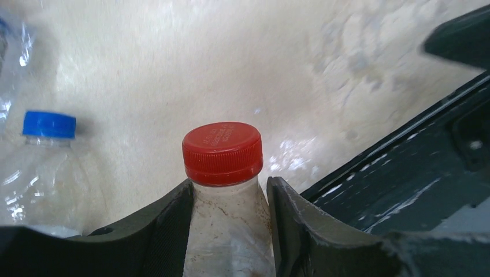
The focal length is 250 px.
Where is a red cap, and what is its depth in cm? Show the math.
Position in the image: (222, 145)
Opposite edges: (184, 158), (262, 150)
Span in the image = √((262 − 184)² + (158 − 150)²) = 78 px
Physical span ≈ 3.8 cm
Distance from the camera = focal length × physical span / span in the image = 250 × 3.8 / 78 = 12.2 cm
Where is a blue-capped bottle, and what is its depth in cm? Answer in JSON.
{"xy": [45, 188], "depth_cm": 20.6}
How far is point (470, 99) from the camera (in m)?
0.293
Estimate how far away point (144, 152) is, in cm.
22.2
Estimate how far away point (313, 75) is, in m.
0.252
